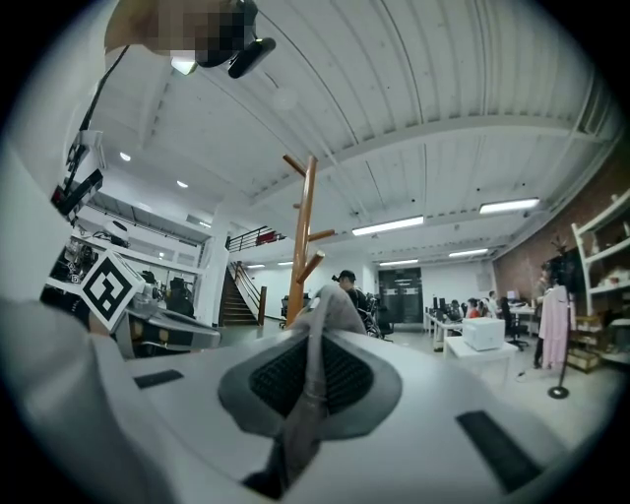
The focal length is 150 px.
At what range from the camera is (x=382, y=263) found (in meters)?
4.616

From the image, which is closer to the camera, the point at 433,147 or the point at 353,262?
the point at 433,147

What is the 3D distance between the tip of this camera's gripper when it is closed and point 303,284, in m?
0.216

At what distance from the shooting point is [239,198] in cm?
224.3

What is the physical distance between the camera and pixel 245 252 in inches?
207.55

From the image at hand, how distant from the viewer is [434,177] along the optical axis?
63.47 inches

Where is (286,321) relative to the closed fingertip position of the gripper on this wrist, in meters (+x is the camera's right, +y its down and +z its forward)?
(-0.053, 0.091, 0.190)

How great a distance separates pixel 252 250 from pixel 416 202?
5.024m

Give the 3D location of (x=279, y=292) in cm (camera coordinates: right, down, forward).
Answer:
(-124.1, 136.2, 495.2)

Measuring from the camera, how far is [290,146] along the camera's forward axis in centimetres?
147.5

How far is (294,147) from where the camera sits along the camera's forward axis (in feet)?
4.887

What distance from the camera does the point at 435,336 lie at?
8.717ft

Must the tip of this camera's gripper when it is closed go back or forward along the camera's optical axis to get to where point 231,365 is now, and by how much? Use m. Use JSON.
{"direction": "back", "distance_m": 0.050}

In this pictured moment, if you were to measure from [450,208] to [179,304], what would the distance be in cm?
400.2

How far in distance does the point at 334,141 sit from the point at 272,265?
14.891ft

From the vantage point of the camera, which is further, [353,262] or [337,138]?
[353,262]

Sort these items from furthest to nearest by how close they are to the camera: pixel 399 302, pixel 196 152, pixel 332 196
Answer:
pixel 399 302 → pixel 332 196 → pixel 196 152

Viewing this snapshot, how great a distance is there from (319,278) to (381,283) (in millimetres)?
2210

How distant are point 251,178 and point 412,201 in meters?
2.610

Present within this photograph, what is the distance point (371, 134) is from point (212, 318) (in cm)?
287.1

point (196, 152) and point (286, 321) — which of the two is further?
point (196, 152)

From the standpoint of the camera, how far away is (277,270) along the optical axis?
203.44 inches

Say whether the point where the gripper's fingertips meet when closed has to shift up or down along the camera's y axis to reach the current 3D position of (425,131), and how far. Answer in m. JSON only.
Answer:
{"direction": "up", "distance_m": 1.205}

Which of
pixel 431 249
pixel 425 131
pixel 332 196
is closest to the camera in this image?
pixel 425 131

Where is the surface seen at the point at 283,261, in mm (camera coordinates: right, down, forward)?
(-1085, 271, 4949)

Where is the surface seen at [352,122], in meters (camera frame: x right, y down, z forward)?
(0.375, -1.301, 1.173)

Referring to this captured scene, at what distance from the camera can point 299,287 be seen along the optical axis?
31.5 centimetres
